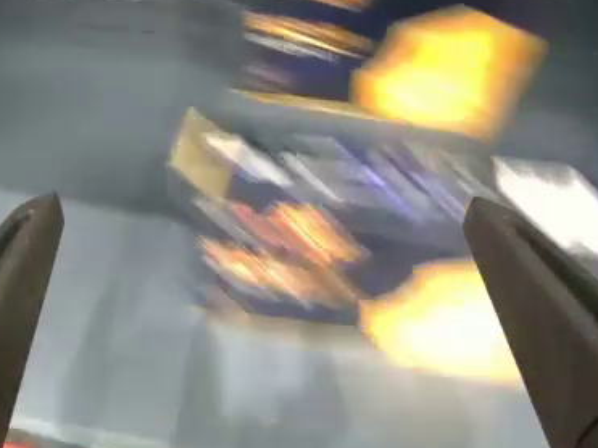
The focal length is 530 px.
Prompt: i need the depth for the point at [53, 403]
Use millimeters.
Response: Around 242 mm.

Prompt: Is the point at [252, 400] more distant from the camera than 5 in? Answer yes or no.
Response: yes

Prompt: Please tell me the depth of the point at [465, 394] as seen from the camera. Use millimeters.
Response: Looks like 277 mm.

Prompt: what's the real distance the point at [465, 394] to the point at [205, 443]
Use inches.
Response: roughly 5.2 in

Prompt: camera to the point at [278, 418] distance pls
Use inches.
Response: It's roughly 10.0 in from the lens.

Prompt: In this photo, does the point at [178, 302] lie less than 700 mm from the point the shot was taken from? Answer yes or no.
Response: yes

